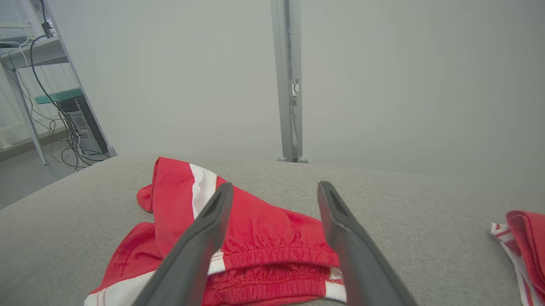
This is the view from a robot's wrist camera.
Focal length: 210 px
viewer distance to the elastic waistband at <273, 255>: 0.197 meters.
farther from viewpoint the spot at <231, 126> vs the spot at <236, 37>: The spot at <231, 126>.
the spot at <349, 220> depth from viewpoint: 0.077 meters.
the spot at <39, 121> z distance from camera: 1.749 meters.
